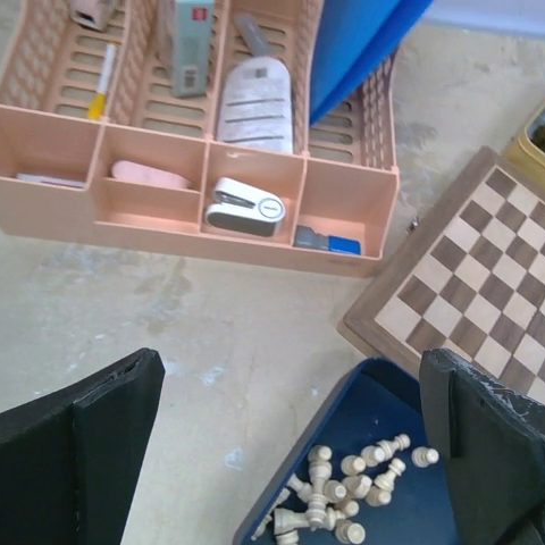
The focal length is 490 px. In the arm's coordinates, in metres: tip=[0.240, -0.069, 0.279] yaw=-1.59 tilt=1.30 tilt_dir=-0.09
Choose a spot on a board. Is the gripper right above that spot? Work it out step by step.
Board: pixel (504, 286)
Where the gripper would land: (230, 455)
Offset right in the image ≈ 0.253 m
Offset up in the image ≈ 0.162 m
Image right, in the arm's axes = (cos(yaw), sin(yaw)) = (cos(-1.59), sin(-1.59)) = (-0.019, -1.000)
Image up, in the arm's axes = (-sin(yaw), cos(yaw)) = (1.000, -0.019)
Move = offset right × image right + offset up × image up = 0.253 × (-0.019, -1.000) + 0.162 × (1.000, -0.019) = (0.157, -0.256) m
Goal = tip + move = (0.240, -0.069) + (0.157, -0.256) = (0.397, -0.325) m
Distance to move = √(0.157² + (-0.256)²) = 0.300 m
Lined up (within 0.02 m)? 0.300 ≥ 0.02, so no
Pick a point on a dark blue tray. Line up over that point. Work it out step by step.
Dark blue tray: pixel (370, 411)
Where the gripper would land: (230, 455)
Offset right in the image ≈ 0.116 m
Offset up in the image ≈ 0.039 m
Image right, in the arm's axes = (cos(yaw), sin(yaw)) = (cos(-1.59), sin(-1.59)) = (-0.019, -1.000)
Image up, in the arm's axes = (-sin(yaw), cos(yaw)) = (1.000, -0.019)
Move = offset right × image right + offset up × image up = 0.116 × (-0.019, -1.000) + 0.039 × (1.000, -0.019) = (0.037, -0.117) m
Goal = tip + move = (0.240, -0.069) + (0.037, -0.117) = (0.277, -0.186) m
Distance to move = √(0.037² + (-0.117)²) = 0.123 m
Lined up to begin with (within 0.02 m)? 0.123 ≥ 0.02, so no
